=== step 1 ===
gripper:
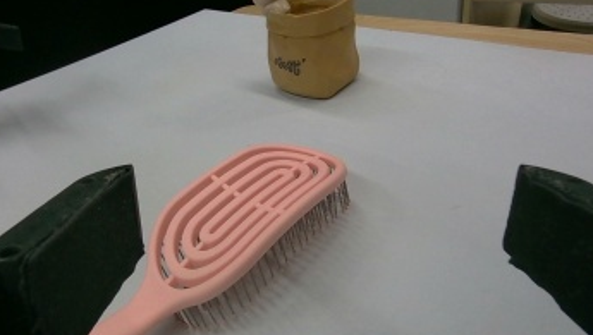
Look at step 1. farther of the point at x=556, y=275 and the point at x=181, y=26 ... point at x=181, y=26
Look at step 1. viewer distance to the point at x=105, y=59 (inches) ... 21.9
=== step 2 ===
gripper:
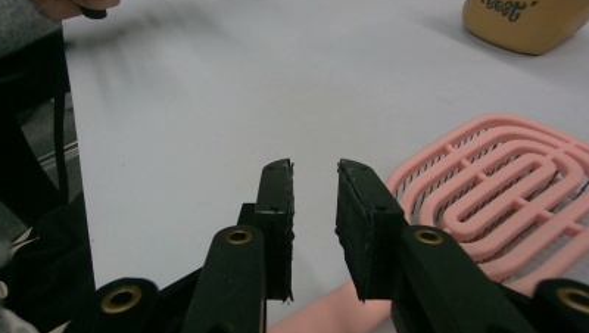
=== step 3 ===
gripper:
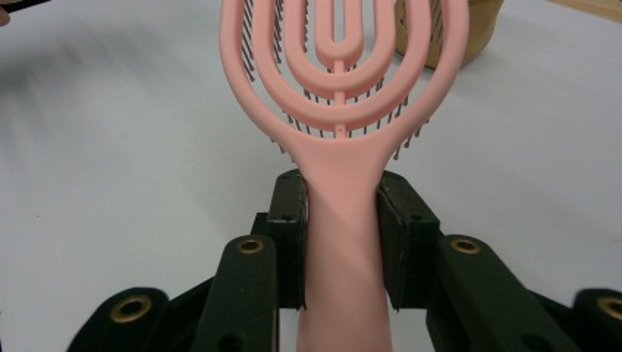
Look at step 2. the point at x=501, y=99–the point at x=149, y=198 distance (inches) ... 9.7
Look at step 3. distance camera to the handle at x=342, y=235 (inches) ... 3.3
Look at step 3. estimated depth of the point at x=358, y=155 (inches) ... 3.5
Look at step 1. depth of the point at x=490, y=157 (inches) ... 9.2
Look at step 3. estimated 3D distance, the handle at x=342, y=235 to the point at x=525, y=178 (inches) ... 6.5
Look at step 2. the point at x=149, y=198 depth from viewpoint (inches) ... 8.2
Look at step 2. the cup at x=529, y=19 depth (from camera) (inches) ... 8.9
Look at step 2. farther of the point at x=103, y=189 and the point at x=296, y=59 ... point at x=296, y=59
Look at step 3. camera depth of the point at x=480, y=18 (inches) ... 9.0
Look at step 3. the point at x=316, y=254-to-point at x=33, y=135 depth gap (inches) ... 6.8
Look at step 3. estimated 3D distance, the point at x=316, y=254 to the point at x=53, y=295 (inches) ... 6.8
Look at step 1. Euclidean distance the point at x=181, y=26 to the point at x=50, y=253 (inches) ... 25.3
